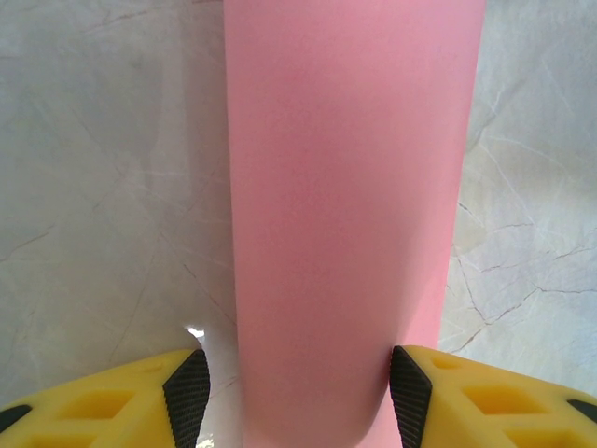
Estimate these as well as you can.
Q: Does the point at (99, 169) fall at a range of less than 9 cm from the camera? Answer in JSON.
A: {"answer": true}
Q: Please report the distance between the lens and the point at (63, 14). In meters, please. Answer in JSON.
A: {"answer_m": 0.061}
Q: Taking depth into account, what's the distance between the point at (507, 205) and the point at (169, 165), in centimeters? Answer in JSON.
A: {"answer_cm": 12.4}
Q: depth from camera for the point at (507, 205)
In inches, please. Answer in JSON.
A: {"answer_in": 5.4}
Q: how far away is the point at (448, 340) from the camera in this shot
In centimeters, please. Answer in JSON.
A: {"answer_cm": 14.2}
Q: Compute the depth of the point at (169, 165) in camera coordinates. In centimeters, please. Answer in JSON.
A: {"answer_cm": 7.6}
